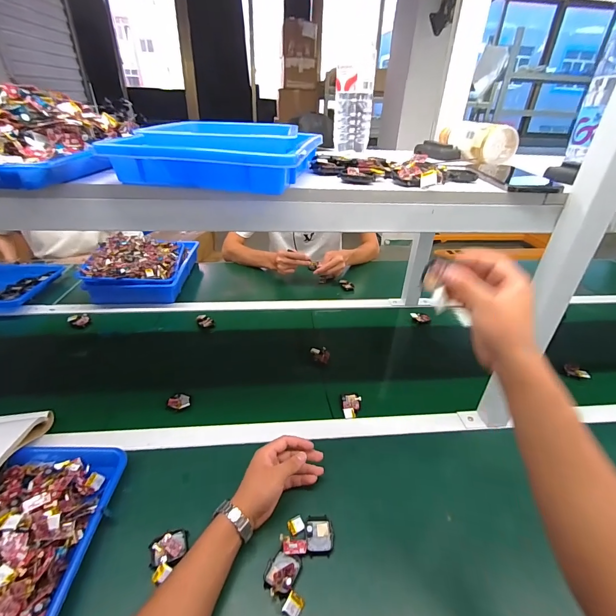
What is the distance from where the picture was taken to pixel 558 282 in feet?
1.540

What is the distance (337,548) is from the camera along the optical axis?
450mm

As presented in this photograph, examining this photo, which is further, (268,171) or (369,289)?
(369,289)

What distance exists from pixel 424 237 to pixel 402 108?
2028mm

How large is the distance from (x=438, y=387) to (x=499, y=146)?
0.755m

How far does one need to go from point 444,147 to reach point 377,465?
592 mm

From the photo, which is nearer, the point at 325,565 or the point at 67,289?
the point at 325,565

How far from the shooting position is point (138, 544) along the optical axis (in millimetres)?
451

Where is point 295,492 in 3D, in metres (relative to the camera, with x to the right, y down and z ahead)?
(-0.018, 0.272, 0.501)

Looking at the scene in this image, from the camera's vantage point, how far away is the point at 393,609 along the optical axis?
1.374 feet

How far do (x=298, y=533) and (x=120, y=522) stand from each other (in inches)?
9.42

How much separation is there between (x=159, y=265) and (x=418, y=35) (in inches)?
91.43

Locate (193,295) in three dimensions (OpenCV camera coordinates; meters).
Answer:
(-0.371, -0.040, 1.101)

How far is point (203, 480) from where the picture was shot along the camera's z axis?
524 mm

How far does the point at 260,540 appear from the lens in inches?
17.57

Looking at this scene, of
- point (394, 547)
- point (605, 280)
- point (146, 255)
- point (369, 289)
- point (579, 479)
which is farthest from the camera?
point (605, 280)

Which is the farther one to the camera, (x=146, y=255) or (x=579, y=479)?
(x=146, y=255)

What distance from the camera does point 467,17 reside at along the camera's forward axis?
2.167ft

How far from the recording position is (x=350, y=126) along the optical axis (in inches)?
24.76

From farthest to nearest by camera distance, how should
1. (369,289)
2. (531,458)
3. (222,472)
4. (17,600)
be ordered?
1. (369,289)
2. (222,472)
3. (17,600)
4. (531,458)

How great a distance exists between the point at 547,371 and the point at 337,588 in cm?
35.9

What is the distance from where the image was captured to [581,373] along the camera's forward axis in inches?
28.42

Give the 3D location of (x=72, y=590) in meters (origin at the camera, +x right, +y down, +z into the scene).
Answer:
(-0.268, 0.322, 0.386)
